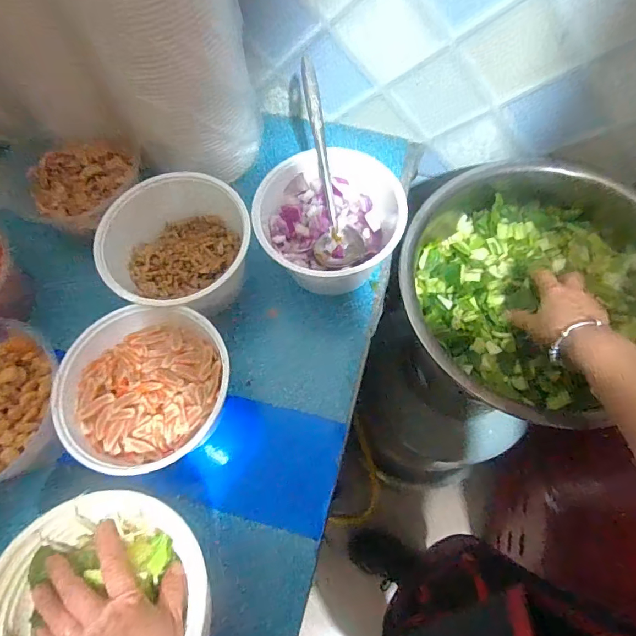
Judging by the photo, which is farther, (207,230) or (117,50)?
(207,230)

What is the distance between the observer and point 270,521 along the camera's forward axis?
1.532 feet

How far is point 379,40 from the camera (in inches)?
21.37

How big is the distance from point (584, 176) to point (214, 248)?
0.491 meters

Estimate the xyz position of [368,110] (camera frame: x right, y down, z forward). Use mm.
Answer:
(72, -296, 632)

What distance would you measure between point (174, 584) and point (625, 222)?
65.3cm

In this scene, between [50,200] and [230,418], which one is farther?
[50,200]

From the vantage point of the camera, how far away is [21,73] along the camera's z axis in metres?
0.549

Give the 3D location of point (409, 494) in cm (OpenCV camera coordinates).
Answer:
(24.3, 47.0, 117.0)

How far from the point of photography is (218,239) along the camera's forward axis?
1.810 feet

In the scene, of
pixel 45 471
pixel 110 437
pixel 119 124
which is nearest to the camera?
pixel 110 437

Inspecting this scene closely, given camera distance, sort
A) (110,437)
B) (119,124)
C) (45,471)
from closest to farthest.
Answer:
(110,437) < (45,471) < (119,124)

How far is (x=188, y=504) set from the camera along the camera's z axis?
46.5 cm

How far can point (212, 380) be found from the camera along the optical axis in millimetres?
452

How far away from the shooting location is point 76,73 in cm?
51.9

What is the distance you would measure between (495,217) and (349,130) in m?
0.246

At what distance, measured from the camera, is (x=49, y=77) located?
0.540m

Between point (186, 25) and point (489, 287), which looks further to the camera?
point (489, 287)

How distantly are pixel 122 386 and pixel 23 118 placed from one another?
0.428 metres

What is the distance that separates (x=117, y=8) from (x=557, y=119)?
0.519 metres

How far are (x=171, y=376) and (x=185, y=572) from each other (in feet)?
0.591

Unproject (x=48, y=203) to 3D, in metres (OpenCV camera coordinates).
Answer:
(-0.345, -0.146, 0.570)

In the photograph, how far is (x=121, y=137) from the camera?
58.3cm
